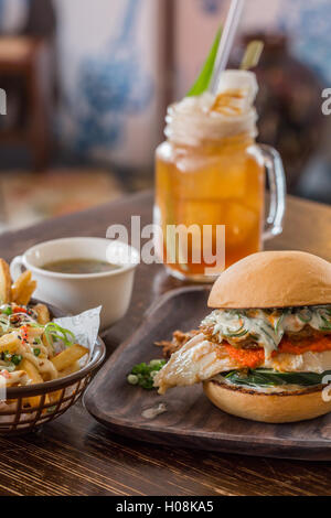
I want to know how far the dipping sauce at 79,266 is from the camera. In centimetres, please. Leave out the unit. 101.3
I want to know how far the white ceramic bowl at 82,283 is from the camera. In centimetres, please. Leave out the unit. 94.6
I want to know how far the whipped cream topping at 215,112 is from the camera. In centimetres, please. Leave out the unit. 103.0
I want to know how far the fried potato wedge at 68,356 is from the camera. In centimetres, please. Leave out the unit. 82.3
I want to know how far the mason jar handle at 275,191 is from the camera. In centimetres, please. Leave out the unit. 113.3
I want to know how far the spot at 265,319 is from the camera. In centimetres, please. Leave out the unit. 84.5
